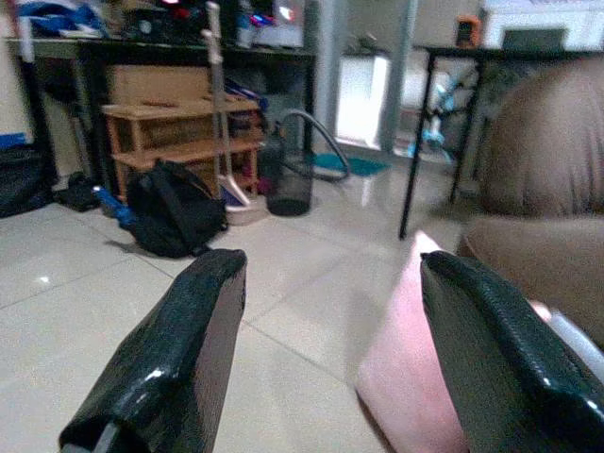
### Are the camera and the spot at (508, 360) separated by more than 26 millimetres?
(A) Yes
(B) No
A

### Is the distance from the camera to the spot at (573, 326) greater than the distance to the spot at (521, 212)?
(A) No
(B) Yes
A

### Which sits closer to the camera, the spot at (414, 162) or the spot at (487, 228), in this frame?
(A) the spot at (487, 228)
(B) the spot at (414, 162)
A

### How much farther away does the spot at (509, 194) sit than the spot at (444, 373)?
(A) 1071 millimetres
(B) 677 millimetres
B

